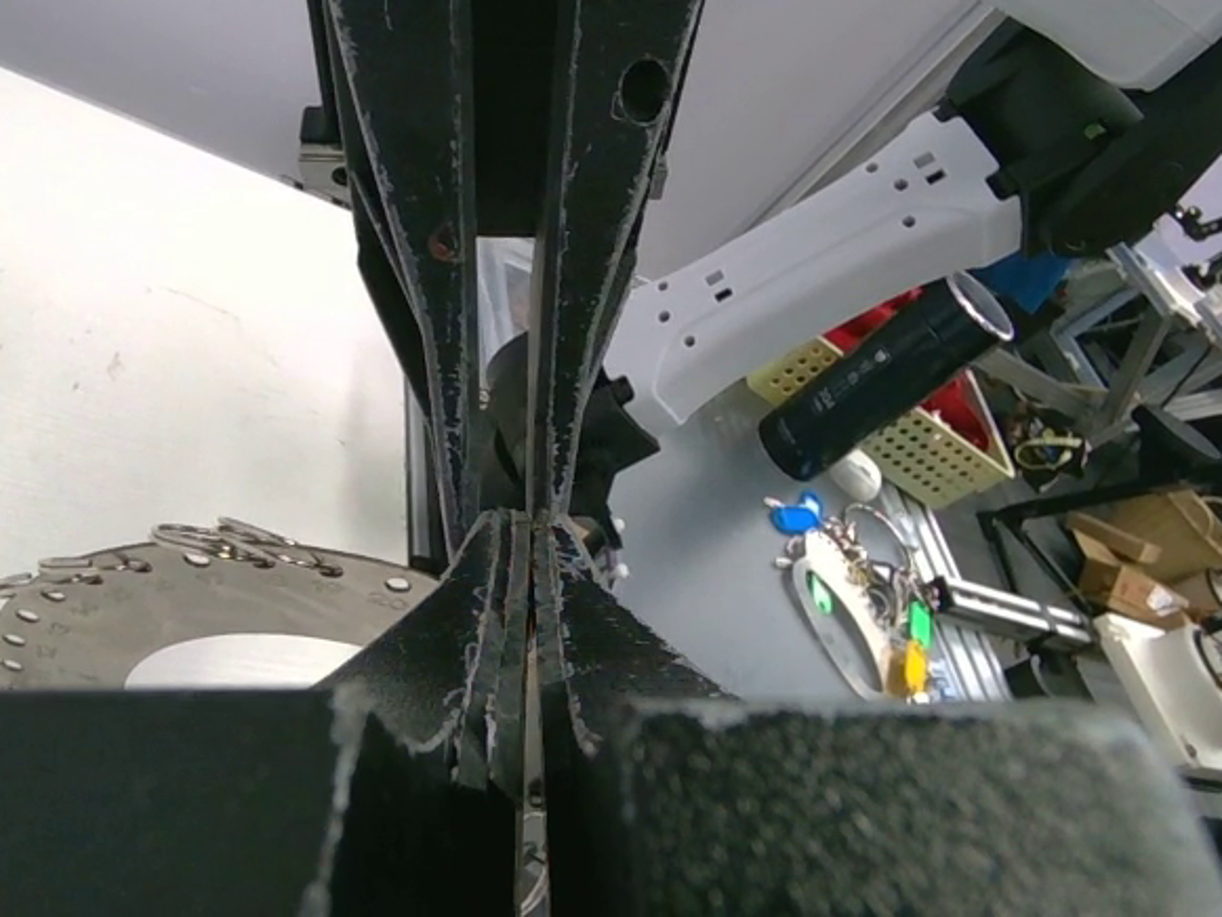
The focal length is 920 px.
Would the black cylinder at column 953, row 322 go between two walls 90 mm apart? Yep.
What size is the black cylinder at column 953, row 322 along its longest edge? 211 mm.
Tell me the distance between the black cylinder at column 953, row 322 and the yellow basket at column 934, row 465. 233 mm.
